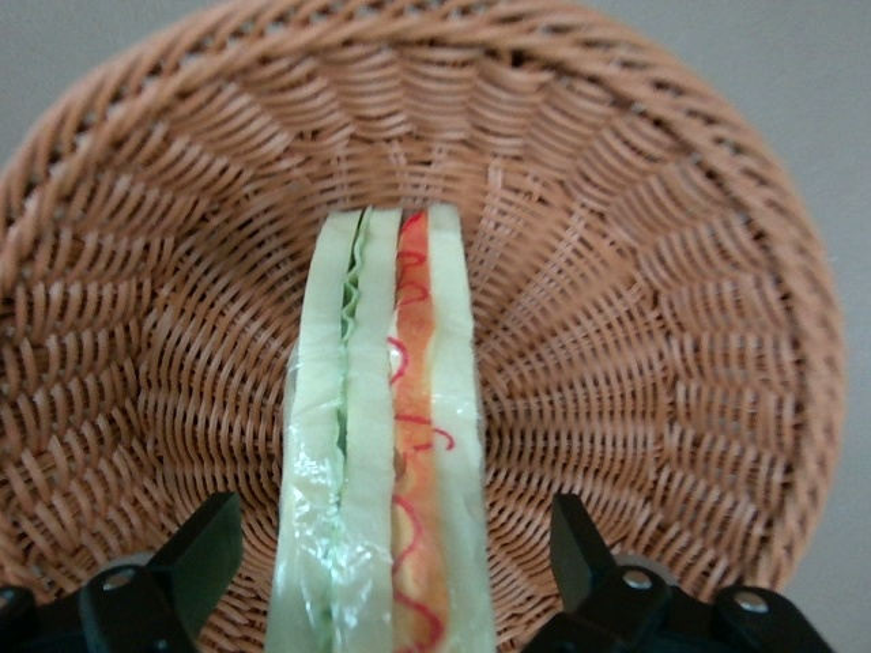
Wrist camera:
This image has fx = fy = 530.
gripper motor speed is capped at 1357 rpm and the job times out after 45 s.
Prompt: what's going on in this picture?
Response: a plastic-wrapped sandwich with a red squiggly sauce line is sitting in a round wicker basket, with two black gripper fingers at the bottom of the view.

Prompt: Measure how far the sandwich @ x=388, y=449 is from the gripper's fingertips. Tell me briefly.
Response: Roughly 41 mm.

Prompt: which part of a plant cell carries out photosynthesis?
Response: the chloroplast

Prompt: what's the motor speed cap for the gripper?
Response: the gripper motor speed is capped at 1357 rpm.

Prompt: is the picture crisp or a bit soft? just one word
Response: soft

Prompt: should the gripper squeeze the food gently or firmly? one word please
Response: gently

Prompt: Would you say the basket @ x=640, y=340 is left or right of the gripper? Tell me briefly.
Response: Right, that's it.

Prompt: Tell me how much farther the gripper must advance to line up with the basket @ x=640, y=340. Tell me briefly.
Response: Approx. 55 mm.

